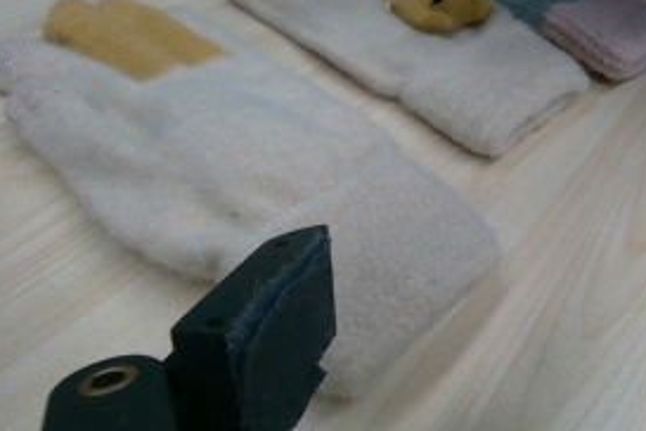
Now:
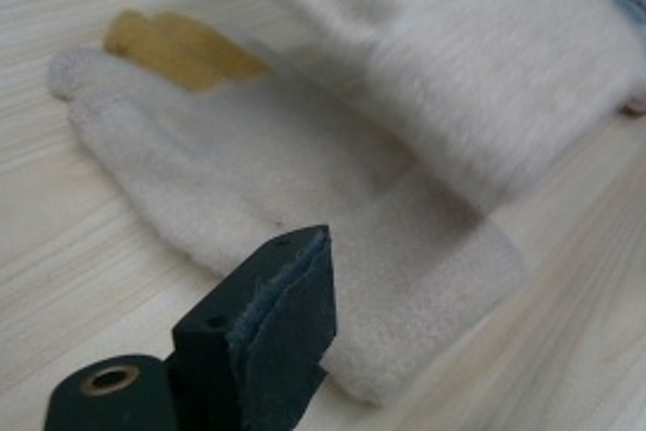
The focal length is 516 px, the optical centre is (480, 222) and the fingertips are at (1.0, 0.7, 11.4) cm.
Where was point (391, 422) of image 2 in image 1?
[363, 416]
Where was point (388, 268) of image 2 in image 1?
[353, 255]
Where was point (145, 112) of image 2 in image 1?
[89, 103]
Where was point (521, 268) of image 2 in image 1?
[496, 248]
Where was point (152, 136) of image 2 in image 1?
[96, 128]
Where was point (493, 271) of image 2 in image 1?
[465, 252]
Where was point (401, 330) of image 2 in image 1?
[367, 319]
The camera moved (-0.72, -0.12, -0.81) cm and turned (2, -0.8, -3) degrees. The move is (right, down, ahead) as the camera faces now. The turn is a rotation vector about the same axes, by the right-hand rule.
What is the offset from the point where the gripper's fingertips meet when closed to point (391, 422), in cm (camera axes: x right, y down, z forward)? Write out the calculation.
In image 1: (363, 416)
Lens distortion: small
With the camera's turn undone = (363, 416) rotated by (-2, 0.8, 3) degrees = (358, 430)
Parallax in x = 358 − 391 = -33 px
Pixels from centre = 358 − 480 = -122 px
Depth = (focal length × move right − pixels from centre × move ahead) / parallax = (516 × (-0.72) − (-122) × (-0.81)) / (-33) = (-371.52 − 98.82) / (-33) = -470.34 / (-33) = 14.3 cm
Right of the camera = (x − centre x) × depth / focal length = (391 − 480) × 14.3 / 516 = -2.5 cm
Down from the camera = (y − centre y) × depth / focal length = (422 − 222) × 14.3 / 516 = 5.5 cm
From the fingertips = (right, down, depth) − fingertips = (-2.5, 5.5, 14.3) − (1.0, 0.7, 11.4) = (-3.5, 4.8, 2.9) cm
Between the fingers? no
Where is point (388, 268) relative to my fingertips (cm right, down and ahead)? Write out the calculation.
In image 1: (353, 255)
Lens distortion: small
With the camera's turn undone = (353, 255) rotated by (-2, 0.8, 3) degrees = (358, 266)
Parallax in x = 358 − 388 = -30 px
Pixels from centre = 358 − 480 = -122 px
Depth = (focal length × move right − pixels from centre × move ahead) / parallax = (516 × (-0.72) − (-122) × (-0.81)) / (-30) = (-371.52 − 98.82) / (-30) = -470.34 / (-30) = 15.7 cm
Right of the camera = (x − centre x) × depth / focal length = (388 − 480) × 15.7 / 516 = -2.8 cm
Down from the camera = (y − centre y) × depth / focal length = (268 − 222) × 15.7 / 516 = 1.4 cm
From the fingertips = (right, down, depth) − fingertips = (-2.8, 1.4, 15.7) − (1.0, 0.7, 11.4) = (-3.8, 0.7, 4.3) cm
Between the fingers? no
